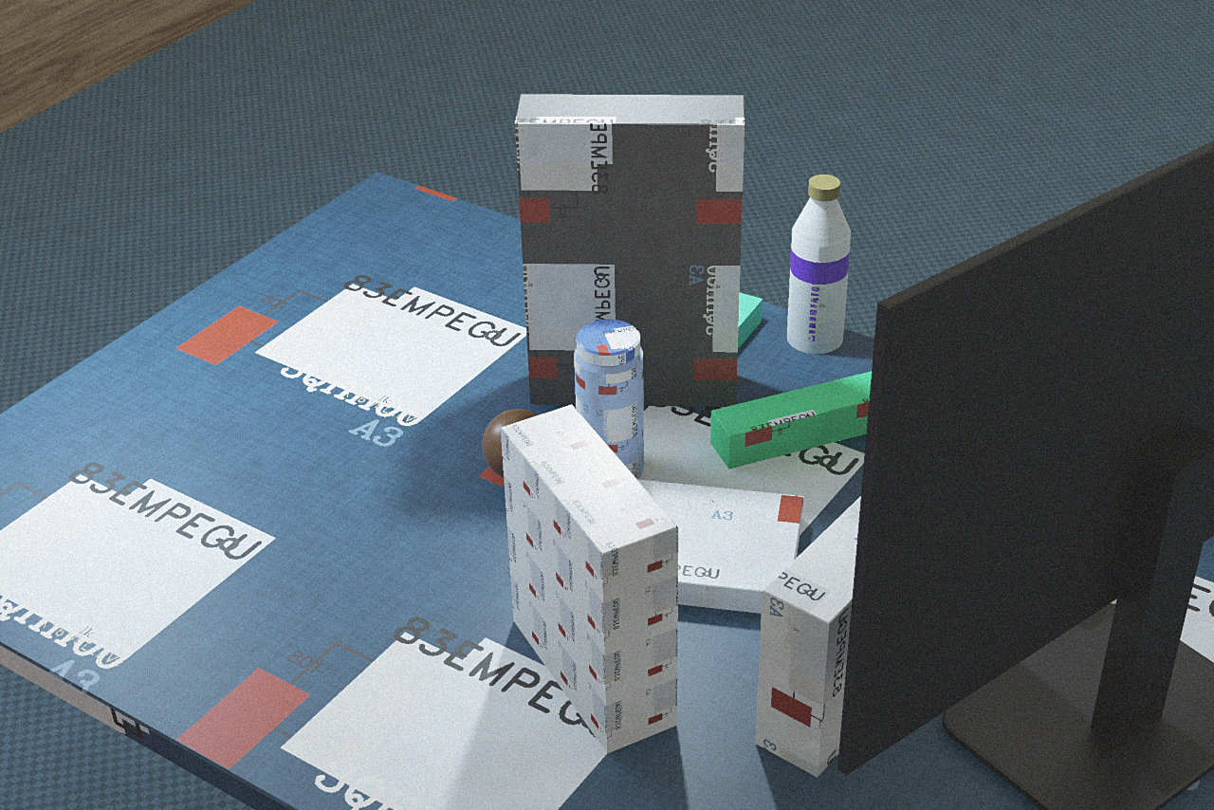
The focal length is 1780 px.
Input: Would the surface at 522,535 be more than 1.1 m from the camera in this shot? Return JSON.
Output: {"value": true}
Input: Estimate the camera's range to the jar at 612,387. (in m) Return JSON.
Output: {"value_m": 1.56}
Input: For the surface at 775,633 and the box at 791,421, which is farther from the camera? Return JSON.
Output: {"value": "box at 791,421"}
